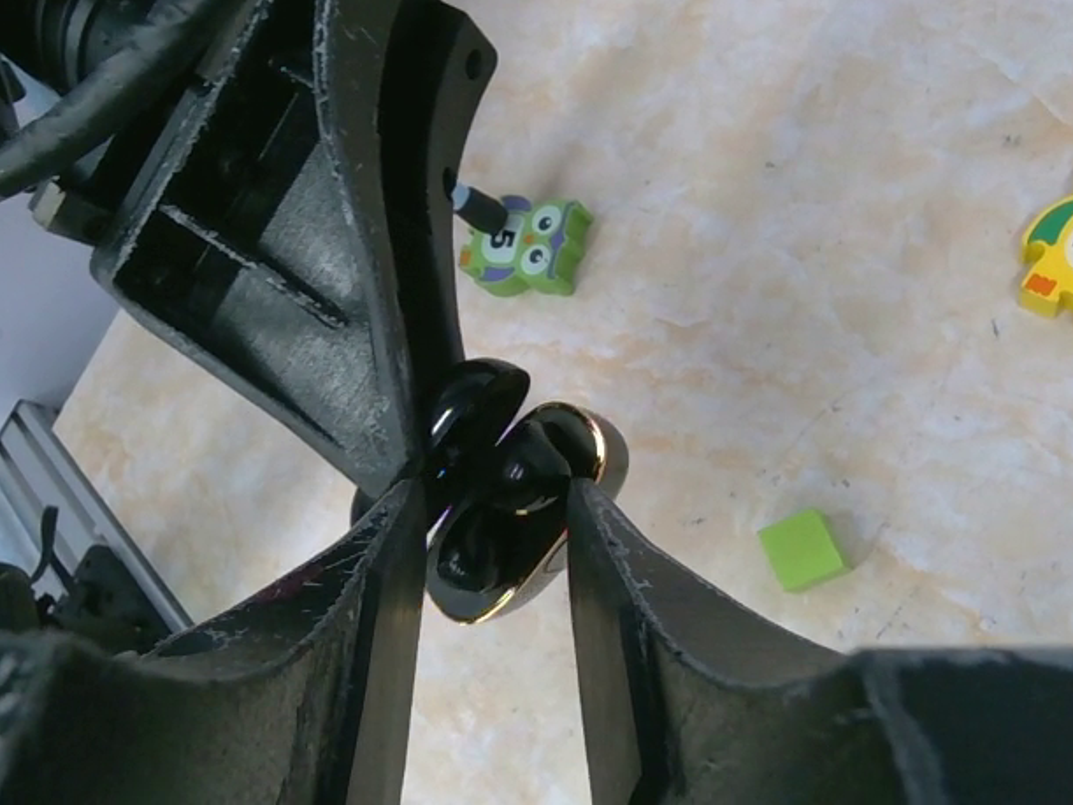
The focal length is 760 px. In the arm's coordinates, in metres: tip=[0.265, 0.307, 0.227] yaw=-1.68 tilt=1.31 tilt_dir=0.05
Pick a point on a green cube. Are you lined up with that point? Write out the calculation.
Green cube: at (803, 554)
Where the gripper would land, going straight down: (520, 503)
Error right in the picture ≈ 0.026 m
Error up in the picture ≈ 0.015 m, after correcting for the viewing angle (in raw pixels, the point is below the landing spot)
Picture right, in the arm's axes = (cos(yaw), sin(yaw)) = (cos(-1.68), sin(-1.68)) = (-0.109, -0.994)
Picture up, in the arm's axes = (-sin(yaw), cos(yaw)) = (0.994, -0.109)
Move = error right × picture right + error up × picture up = 0.026 × (-0.109, -0.994) + 0.015 × (0.994, -0.109) = (0.012, -0.027) m
New position = tip + move = (0.265, 0.307) + (0.012, -0.027) = (0.277, 0.280) m
Distance to move = √(0.012² + (-0.027)²) = 0.030 m
Lined up (within 0.02 m)? 0.030 ≥ 0.02, so no
